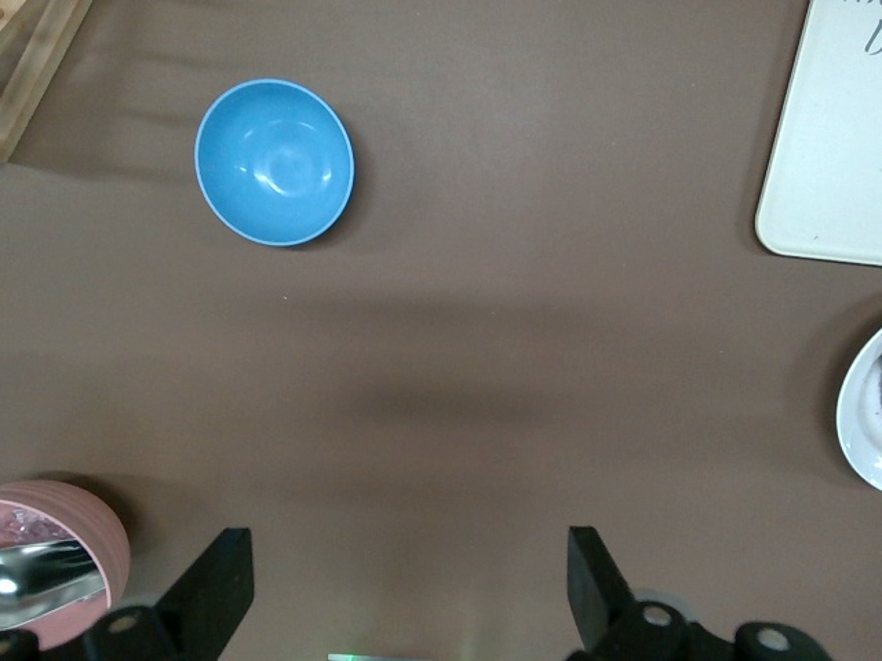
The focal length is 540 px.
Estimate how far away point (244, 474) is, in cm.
57.6
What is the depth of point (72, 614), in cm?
57.1
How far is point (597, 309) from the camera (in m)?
0.523
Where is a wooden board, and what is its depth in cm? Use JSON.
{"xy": [47, 44], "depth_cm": 45.7}
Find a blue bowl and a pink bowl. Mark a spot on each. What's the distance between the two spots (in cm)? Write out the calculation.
Blue bowl: at (273, 150), depth ≈ 47.7 cm
Pink bowl: at (69, 506), depth ≈ 51.6 cm
Offset across the image ≈ 39.4 cm
Depth offset = 51.6 - 47.7 = 3.9 cm
Total distance = √(offset across the image² + depth offset²) = √(39.4² + 3.9²) = 39.6 cm
